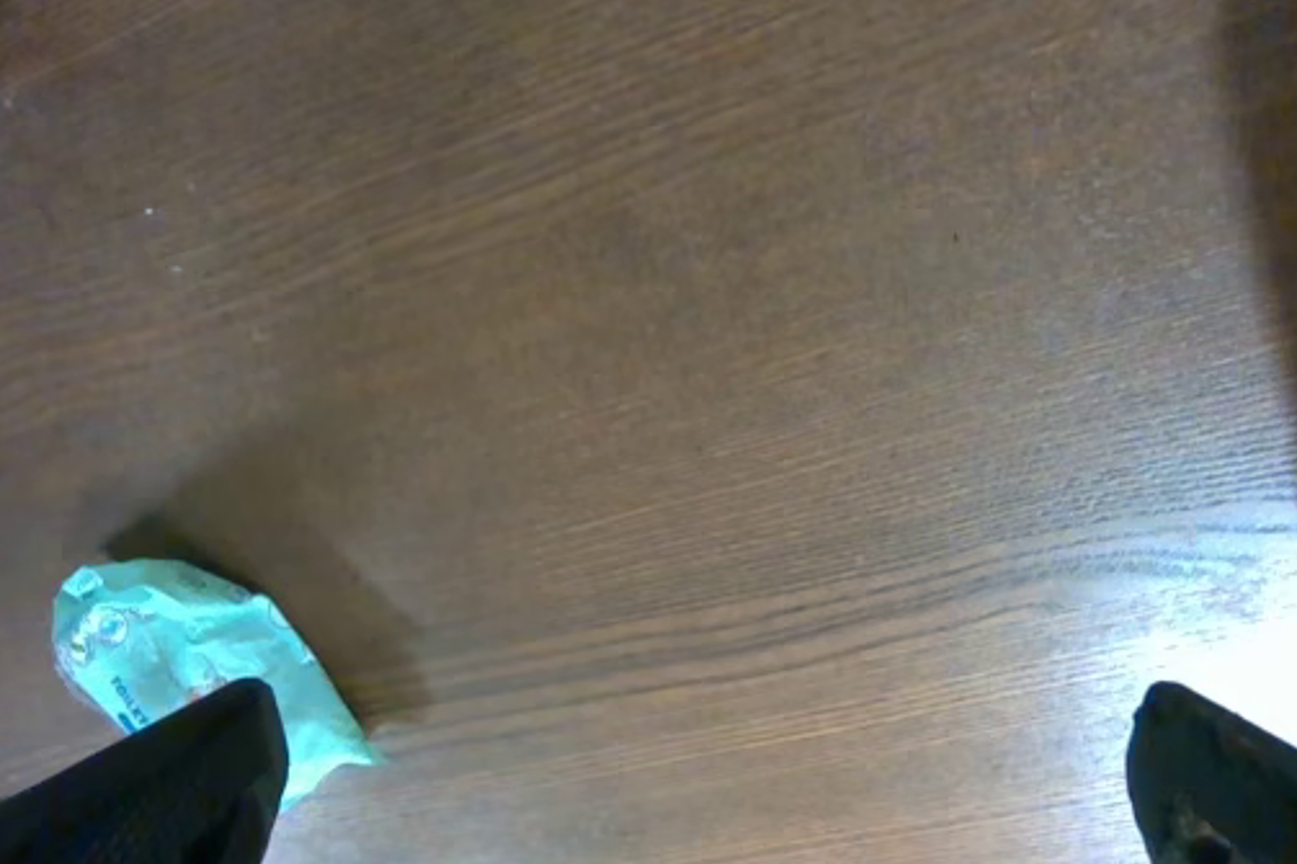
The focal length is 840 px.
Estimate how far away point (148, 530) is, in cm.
31.7
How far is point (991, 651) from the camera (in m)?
0.279
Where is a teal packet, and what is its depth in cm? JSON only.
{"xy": [166, 630], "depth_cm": 28.6}
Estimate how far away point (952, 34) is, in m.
0.240
